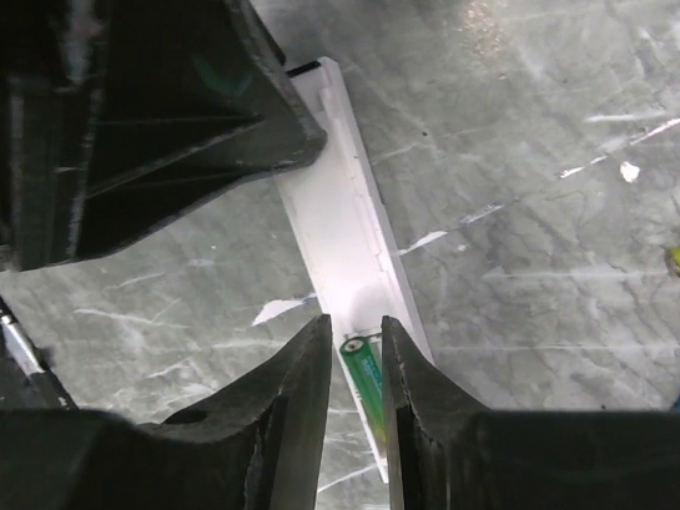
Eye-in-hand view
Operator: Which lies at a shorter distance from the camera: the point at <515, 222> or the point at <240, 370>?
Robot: The point at <515, 222>
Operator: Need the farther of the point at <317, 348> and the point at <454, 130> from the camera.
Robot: The point at <454, 130>
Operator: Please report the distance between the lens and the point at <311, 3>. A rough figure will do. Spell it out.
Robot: Seventeen centimetres
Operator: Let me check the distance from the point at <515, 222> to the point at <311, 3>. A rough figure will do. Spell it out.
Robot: Ten centimetres
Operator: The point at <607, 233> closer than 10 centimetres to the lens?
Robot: No
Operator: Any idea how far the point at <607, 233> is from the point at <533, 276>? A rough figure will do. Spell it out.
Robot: Three centimetres
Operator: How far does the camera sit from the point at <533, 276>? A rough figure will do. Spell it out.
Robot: Seventeen centimetres
